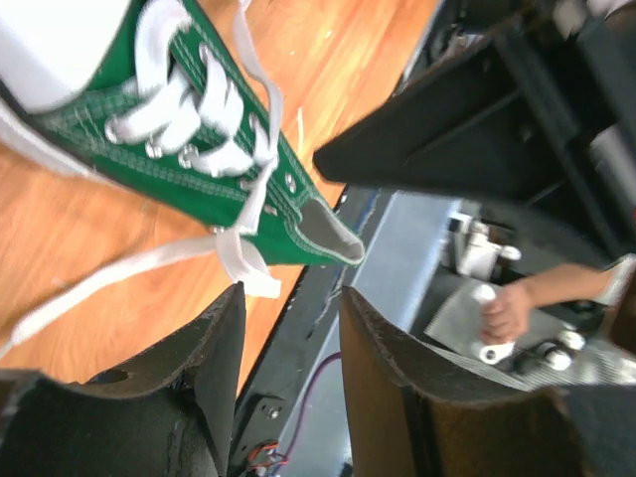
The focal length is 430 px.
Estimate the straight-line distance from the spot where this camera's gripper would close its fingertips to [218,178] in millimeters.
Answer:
70

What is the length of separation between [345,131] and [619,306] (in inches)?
5.91

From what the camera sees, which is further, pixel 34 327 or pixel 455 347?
pixel 455 347

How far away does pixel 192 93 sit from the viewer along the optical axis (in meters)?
0.16

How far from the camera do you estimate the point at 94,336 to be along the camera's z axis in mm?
217

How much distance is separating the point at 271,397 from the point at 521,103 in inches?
14.19

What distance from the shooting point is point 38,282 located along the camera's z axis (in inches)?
7.14

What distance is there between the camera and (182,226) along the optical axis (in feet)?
0.81

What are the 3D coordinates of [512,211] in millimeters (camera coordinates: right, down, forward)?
(76, -11, 172)

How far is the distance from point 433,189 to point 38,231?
0.17 meters

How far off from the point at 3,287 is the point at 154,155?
0.09 m

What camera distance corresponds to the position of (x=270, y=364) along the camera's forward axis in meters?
0.41

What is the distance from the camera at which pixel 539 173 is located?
0.552ft

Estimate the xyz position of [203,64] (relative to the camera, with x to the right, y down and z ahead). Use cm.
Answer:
(-4.4, -6.7, 16.4)

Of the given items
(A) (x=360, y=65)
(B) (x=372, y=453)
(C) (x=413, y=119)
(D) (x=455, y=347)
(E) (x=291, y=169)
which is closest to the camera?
(B) (x=372, y=453)

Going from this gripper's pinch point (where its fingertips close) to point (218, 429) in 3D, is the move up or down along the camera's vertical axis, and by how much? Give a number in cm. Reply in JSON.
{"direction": "down", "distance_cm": 2.2}

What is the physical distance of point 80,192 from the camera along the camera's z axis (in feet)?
0.61

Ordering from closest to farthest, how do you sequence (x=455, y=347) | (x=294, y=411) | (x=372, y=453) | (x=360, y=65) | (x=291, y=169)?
(x=372, y=453) → (x=291, y=169) → (x=360, y=65) → (x=294, y=411) → (x=455, y=347)

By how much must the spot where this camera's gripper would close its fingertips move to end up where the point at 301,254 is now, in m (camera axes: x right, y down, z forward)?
(-0.001, -0.009, 0.114)

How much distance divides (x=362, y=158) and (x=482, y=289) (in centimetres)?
95.2

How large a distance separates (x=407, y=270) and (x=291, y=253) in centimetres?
52.7

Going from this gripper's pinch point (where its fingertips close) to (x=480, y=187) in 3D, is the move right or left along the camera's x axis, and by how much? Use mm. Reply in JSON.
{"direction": "right", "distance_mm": 73}

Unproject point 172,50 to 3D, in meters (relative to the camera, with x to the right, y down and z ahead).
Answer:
(-0.053, -0.068, 0.153)

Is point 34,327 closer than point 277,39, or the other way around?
point 34,327

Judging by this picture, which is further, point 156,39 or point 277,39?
point 277,39

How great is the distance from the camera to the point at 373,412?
0.279 ft

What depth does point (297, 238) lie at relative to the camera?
0.25 m
